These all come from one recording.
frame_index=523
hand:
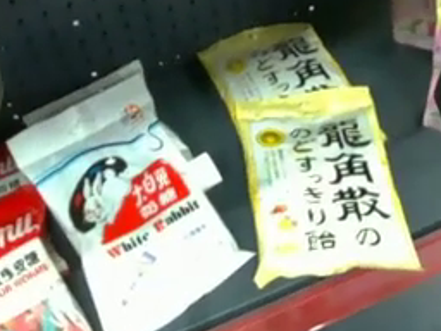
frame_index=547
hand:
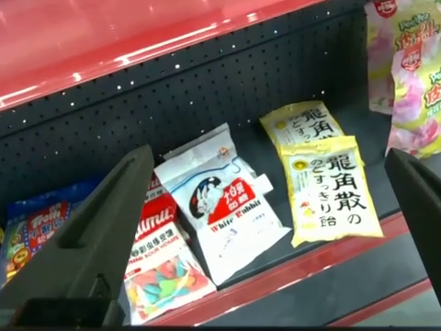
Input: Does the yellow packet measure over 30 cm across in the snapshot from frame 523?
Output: nope
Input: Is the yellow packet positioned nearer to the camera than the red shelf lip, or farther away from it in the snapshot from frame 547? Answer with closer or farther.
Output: farther
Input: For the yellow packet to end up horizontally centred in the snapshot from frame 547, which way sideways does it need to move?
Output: left
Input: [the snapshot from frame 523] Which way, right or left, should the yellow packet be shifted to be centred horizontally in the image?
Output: left
